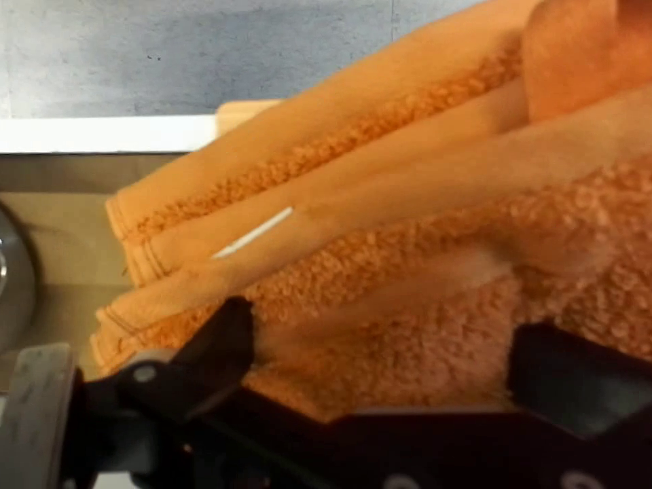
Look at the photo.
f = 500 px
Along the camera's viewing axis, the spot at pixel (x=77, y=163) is 25.0 cm out.
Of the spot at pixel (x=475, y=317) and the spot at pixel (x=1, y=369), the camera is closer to the spot at pixel (x=475, y=317).
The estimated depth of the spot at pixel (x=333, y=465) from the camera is 7.2 cm.
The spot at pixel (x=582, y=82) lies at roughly 10.9 cm from the camera.
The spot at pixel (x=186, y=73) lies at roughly 73.1 cm from the camera.
